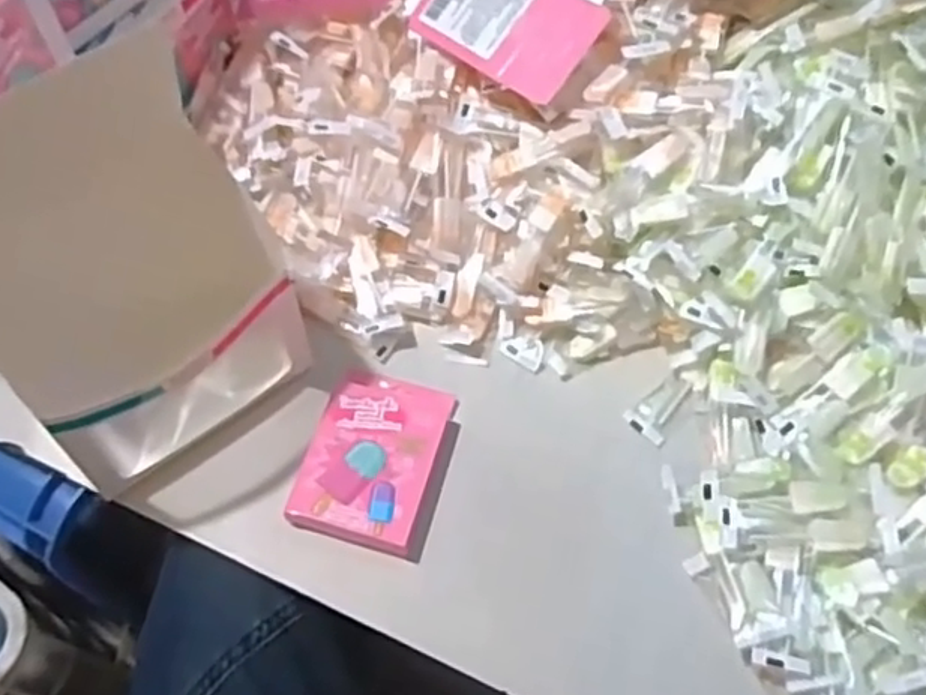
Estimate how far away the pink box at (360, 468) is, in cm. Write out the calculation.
Endpoints: (400, 380), (352, 544)
Physical size: about 11.5 cm
Size in the image = sqrt((400 - 352)^2 + (544 - 380)^2) = 171 px
Focal length: about 870 px
Distance = focal length * physical size / size in the image = 870 * 11.5 / 171 = 58.5 cm
